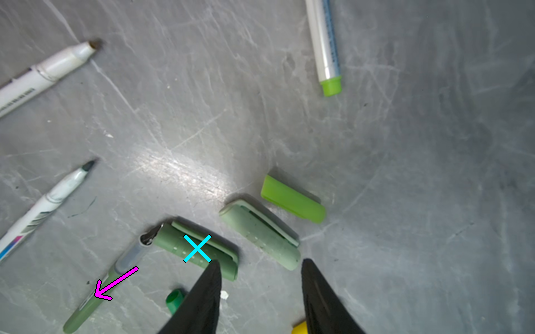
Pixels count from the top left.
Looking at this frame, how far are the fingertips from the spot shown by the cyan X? Right now, the spot shown by the cyan X is 5.0 cm from the gripper tips.
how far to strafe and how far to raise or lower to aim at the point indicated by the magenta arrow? In its own frame, the gripper should go toward the point indicated by the magenta arrow by 11.9 cm to the left and 5.0 cm down.
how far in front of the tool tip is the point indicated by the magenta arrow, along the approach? In the gripper's forward direction, the gap from the tips to the point indicated by the magenta arrow measures 1.6 cm.
